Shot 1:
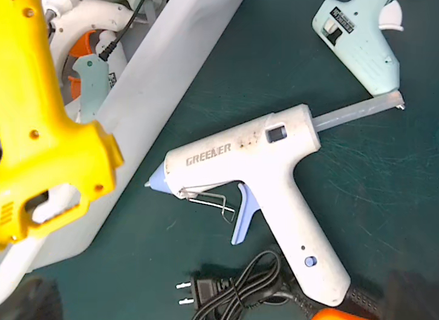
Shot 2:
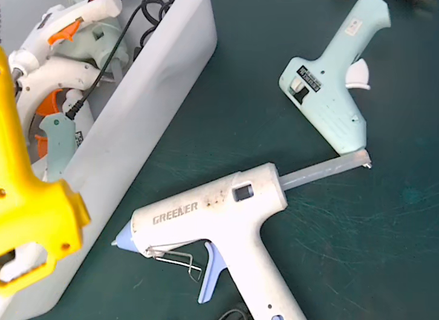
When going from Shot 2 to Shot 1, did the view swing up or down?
Down.

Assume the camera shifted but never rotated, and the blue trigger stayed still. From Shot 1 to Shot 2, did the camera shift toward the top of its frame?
Yes.

